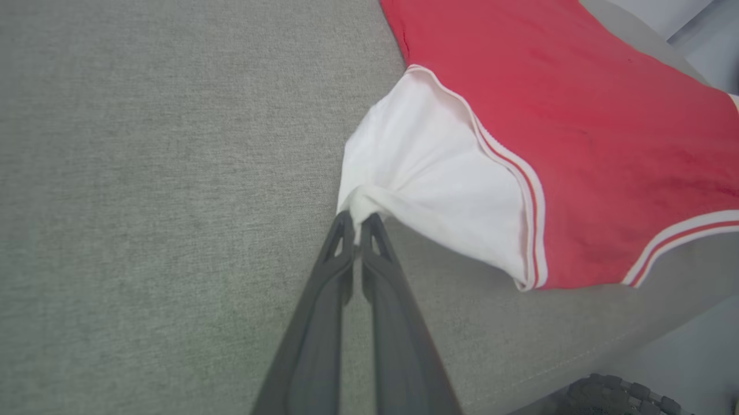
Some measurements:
Please report the distance between the lens and the spot at pixel (508,16). Answer in cm. Reply in plain English. Answer: Looking through the camera, the spot at pixel (508,16) is about 29.4 cm away.
Please report the distance between the lens and the spot at pixel (247,359). Answer in cm. Reply in plain English. Answer: Looking through the camera, the spot at pixel (247,359) is about 12.5 cm away.
Please report the distance between the lens and the spot at pixel (579,127). Answer in cm. Reply in plain English. Answer: Looking through the camera, the spot at pixel (579,127) is about 23.0 cm away.
Please report the distance between the lens and the spot at pixel (383,296). Answer in cm. Reply in plain English. Answer: Looking through the camera, the spot at pixel (383,296) is about 7.0 cm away.
